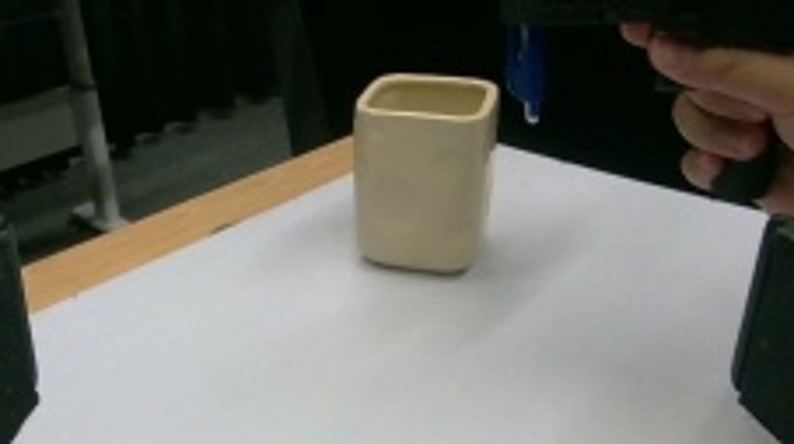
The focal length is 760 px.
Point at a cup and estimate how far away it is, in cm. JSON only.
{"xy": [424, 155], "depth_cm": 44.8}
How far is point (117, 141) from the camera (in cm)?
236.5
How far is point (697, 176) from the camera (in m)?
0.353
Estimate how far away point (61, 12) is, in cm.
166.1
